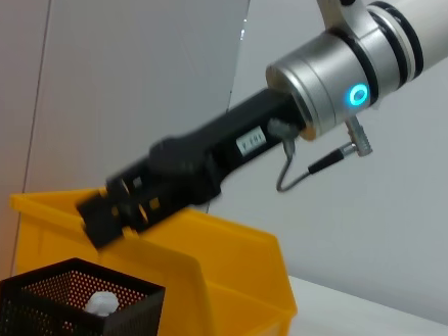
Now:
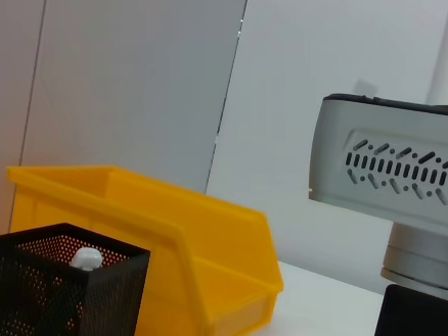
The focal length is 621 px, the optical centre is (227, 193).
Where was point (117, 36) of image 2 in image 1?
[119, 54]
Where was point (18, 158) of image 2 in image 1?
[22, 184]
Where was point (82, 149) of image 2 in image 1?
[85, 171]
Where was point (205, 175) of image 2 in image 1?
hidden
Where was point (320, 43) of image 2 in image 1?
hidden
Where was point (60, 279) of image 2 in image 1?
[75, 325]
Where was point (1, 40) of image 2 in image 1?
[2, 65]
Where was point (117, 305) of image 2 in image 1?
out of view
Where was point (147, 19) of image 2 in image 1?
[149, 35]
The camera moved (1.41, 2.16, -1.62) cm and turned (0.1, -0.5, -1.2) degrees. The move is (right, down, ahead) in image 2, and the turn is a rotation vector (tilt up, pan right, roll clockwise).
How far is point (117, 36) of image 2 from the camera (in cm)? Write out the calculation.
Same point in image 1: (119, 54)
Lens distortion: small
With the camera's turn undone = (119, 54) rotated by (-0.1, 0.5, 1.2) degrees = (128, 53)
Shift in y = 53 - 36 = 17 px
Pixels from centre = 53 - 193 = -140 px
Depth = (focal length · move down - pixels from centre · move ahead) / shift = (621 · 2.16 - (-140) · (-1.62)) / 17 = (1341.36 - 226.8) / 17 = 1114.56 / 17 = 65.6 cm
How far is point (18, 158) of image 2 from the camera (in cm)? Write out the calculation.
Same point in image 1: (22, 184)
Lens distortion: small
With the camera's turn undone = (22, 184) rotated by (-0.1, 0.5, 1.2) degrees = (28, 181)
Shift in y = 181 - 158 = 23 px
Pixels from centre = 181 - 193 = -12 px
Depth = (focal length · move down - pixels from centre · move ahead) / shift = (621 · 2.16 - (-12) · (-1.62)) / 23 = (1341.36 - 19.44) / 23 = 1321.92 / 23 = 57.5 cm
